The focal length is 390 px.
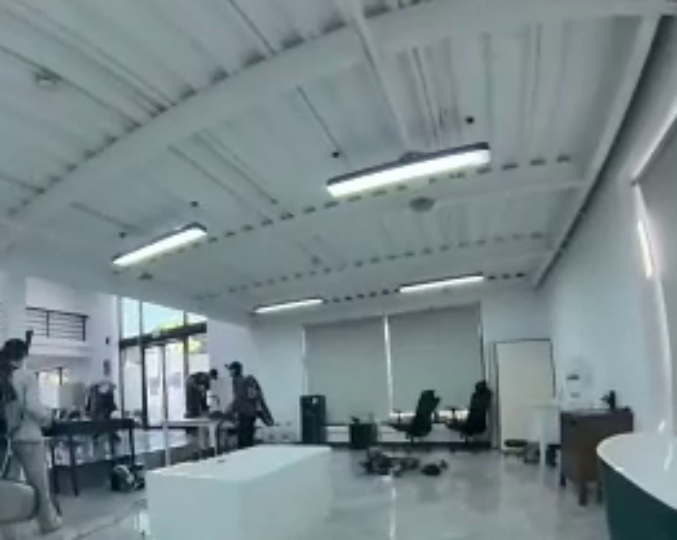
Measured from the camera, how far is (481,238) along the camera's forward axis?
214.20 inches

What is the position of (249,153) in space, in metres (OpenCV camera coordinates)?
(-0.681, -0.959, 3.206)

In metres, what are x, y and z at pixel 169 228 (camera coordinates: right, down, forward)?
(-1.777, -0.519, 4.056)

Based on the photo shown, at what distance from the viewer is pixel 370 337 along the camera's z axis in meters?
5.705

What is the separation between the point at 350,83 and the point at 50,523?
3.884 meters

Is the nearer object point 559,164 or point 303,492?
point 303,492

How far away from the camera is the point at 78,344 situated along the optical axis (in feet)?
15.174

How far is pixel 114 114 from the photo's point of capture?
244.9 cm

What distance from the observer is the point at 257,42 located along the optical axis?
7.376 feet

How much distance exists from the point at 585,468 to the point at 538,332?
9.806ft

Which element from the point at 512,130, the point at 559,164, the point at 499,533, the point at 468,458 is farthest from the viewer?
the point at 468,458

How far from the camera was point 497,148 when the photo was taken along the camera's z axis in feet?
11.396

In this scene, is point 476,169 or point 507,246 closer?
point 476,169

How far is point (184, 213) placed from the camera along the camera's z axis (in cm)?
385.7

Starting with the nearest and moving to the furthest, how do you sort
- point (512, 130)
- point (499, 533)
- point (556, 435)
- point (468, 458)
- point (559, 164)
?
point (499, 533) → point (512, 130) → point (559, 164) → point (556, 435) → point (468, 458)

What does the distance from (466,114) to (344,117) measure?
2.921 feet

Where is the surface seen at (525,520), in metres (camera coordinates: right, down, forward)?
(1.531, 1.747, 2.505)

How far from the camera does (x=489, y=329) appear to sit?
19.533 feet

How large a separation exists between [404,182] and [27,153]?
3219mm

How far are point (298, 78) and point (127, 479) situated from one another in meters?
4.088

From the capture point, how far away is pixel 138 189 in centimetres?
329.9

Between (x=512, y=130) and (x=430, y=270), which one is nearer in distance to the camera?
(x=512, y=130)

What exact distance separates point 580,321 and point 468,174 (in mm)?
2354
